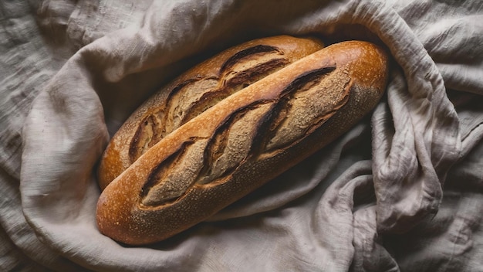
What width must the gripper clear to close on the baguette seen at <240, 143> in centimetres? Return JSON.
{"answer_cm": 10.1}
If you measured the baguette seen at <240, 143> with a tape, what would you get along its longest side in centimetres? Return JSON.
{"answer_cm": 35.0}
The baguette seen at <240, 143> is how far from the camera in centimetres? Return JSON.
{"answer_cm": 73.2}
